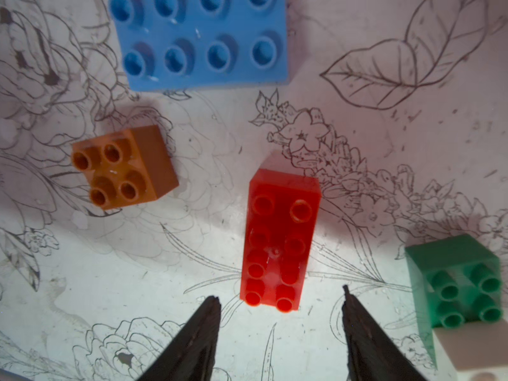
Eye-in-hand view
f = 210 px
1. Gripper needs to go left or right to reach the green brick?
right
